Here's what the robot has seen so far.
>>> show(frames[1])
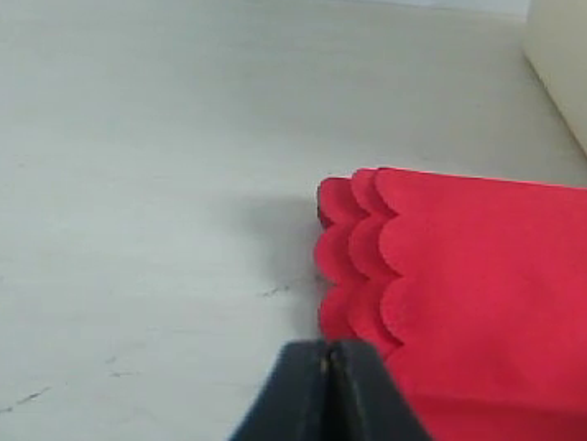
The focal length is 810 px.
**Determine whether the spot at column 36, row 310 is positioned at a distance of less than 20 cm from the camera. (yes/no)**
No.

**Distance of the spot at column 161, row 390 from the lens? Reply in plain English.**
The spot at column 161, row 390 sits about 33.7 cm away.

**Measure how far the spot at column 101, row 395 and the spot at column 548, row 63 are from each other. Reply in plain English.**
About 37.6 cm.

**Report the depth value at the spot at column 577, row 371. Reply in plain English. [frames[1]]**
I'd say 35.0 cm.

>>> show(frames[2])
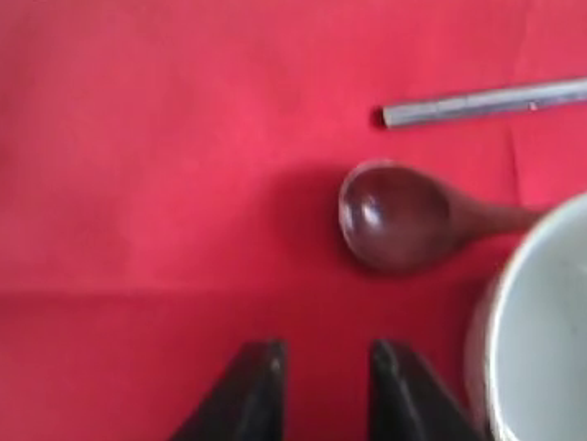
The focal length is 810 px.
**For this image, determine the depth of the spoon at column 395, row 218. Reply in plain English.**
Depth: 29.5 cm.

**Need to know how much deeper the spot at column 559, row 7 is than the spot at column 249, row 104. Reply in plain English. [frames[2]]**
by 5.0 cm

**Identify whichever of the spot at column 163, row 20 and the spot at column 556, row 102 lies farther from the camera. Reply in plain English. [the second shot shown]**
The spot at column 556, row 102 is deeper.

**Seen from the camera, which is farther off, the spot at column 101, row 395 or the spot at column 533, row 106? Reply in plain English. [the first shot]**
The spot at column 533, row 106, it's more distant.

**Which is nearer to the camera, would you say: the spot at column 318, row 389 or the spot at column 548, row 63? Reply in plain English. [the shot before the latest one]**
The nearer one is the spot at column 318, row 389.

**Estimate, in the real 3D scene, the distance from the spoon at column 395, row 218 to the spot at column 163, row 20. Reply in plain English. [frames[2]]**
Looks like 10.7 cm.

